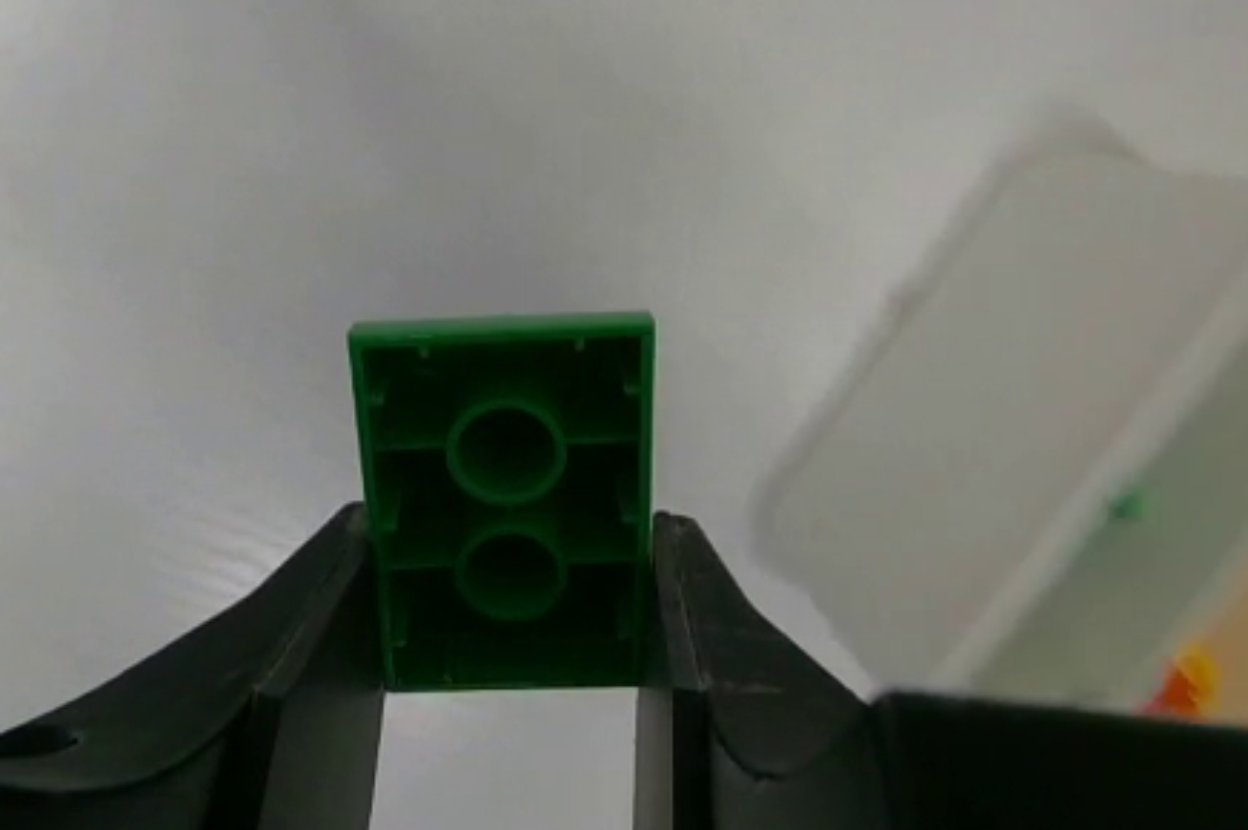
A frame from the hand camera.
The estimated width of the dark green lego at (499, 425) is 3.3 centimetres.
